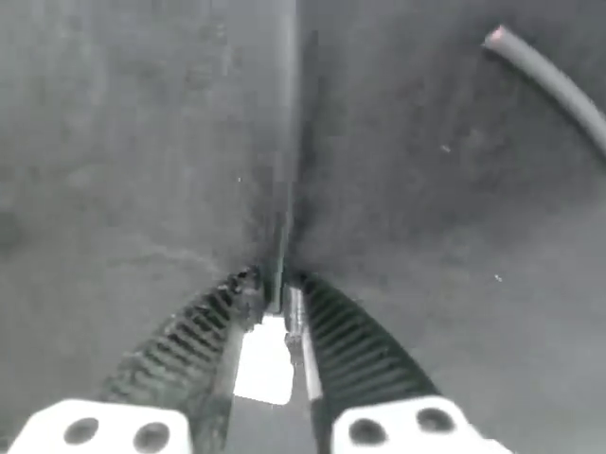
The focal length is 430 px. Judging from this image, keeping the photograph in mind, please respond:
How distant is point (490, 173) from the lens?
0.356ft

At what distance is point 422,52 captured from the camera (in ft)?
0.291

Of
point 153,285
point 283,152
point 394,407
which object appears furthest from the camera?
point 153,285

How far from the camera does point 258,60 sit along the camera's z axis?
0.091 meters

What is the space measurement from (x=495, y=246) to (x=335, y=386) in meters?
0.068

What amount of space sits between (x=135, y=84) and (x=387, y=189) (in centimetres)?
6.4

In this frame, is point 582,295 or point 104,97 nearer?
point 104,97

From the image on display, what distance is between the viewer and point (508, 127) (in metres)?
0.100

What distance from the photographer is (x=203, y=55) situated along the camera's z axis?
9.1 cm

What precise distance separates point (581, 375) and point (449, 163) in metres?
0.131

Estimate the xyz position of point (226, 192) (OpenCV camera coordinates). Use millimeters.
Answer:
(-23, -9, 113)

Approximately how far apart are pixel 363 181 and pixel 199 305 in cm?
5.2

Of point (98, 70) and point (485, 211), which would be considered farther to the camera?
point (485, 211)

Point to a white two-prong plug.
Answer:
(264, 364)

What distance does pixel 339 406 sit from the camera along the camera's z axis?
0.083 m

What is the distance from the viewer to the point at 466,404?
0.187m

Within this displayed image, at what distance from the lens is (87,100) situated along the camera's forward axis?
0.095 m

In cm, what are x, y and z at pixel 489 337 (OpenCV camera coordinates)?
(6.5, 4.0, 15.6)
